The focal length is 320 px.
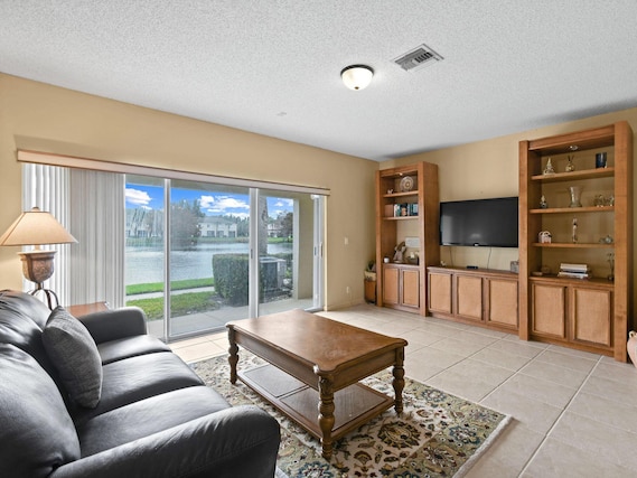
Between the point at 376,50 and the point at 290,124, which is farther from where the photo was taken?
the point at 290,124

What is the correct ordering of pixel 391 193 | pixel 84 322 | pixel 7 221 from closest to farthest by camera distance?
pixel 84 322 → pixel 7 221 → pixel 391 193

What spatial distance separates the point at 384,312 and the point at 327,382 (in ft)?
11.7

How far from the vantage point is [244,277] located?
4.53m

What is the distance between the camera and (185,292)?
404 cm

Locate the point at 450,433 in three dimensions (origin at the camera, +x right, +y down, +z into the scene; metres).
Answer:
(0.84, 1.24, 2.06)

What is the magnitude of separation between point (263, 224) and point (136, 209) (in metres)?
1.65

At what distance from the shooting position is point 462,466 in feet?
5.84

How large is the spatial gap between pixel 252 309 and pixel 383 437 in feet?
9.46

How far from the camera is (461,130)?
4.31 meters

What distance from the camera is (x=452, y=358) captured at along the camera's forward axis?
3.31 m

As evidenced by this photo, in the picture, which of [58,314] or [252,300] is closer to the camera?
[58,314]

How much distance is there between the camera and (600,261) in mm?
3755

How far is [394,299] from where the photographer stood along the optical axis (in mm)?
5438

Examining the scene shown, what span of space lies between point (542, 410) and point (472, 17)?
2742mm

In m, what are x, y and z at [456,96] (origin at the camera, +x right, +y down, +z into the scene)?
(1.39, -1.43, 3.25)

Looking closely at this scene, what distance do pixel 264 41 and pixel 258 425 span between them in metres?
2.39

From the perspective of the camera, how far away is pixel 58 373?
5.07ft

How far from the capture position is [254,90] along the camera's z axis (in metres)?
3.11

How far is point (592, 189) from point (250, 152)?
424 centimetres

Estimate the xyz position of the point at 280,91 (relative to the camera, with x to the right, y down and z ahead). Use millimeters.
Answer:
(-367, -1426, 3137)

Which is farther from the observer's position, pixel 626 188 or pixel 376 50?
pixel 626 188

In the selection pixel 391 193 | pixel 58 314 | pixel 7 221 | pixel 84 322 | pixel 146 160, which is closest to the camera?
pixel 58 314
